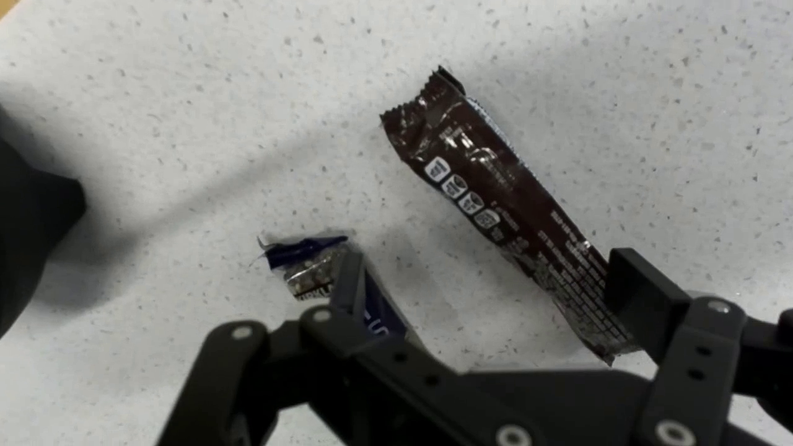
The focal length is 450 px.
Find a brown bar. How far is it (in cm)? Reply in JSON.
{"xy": [511, 214], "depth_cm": 15.8}
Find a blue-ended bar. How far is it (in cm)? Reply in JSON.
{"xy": [310, 269], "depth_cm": 20.0}
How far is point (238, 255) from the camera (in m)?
0.219
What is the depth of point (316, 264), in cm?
19.8
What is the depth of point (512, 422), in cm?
7.3
